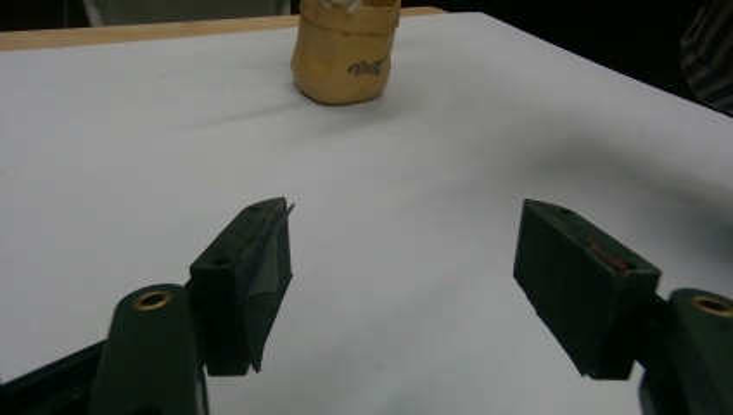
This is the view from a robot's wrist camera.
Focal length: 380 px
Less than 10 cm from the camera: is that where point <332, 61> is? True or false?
false
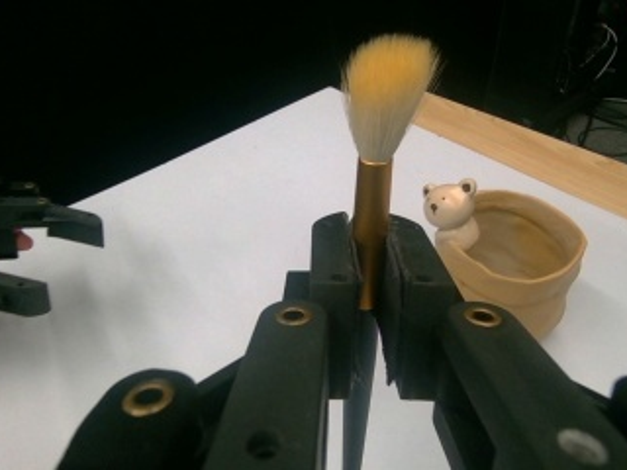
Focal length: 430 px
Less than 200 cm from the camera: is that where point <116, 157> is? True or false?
true
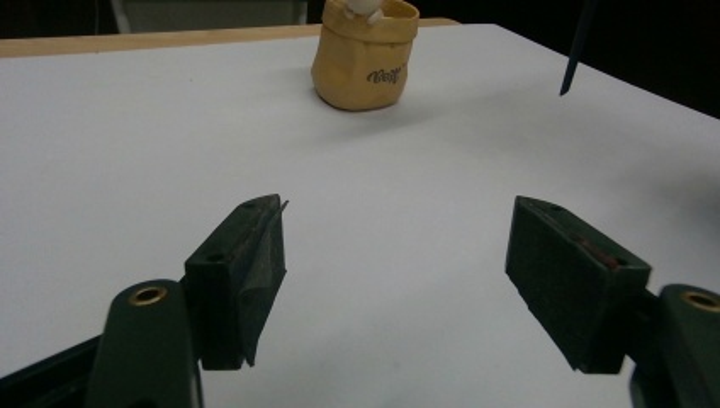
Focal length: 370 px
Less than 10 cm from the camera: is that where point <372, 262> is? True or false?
false
